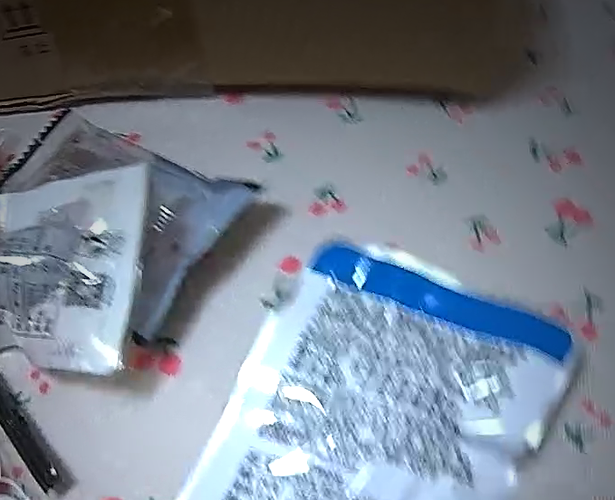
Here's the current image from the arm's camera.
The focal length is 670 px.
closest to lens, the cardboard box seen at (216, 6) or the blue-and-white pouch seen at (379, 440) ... The blue-and-white pouch
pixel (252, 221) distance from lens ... 20.6 cm
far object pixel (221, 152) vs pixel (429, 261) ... Pixel (221, 152)
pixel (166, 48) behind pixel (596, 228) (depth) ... 3.1 cm
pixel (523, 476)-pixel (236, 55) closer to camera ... Pixel (523, 476)
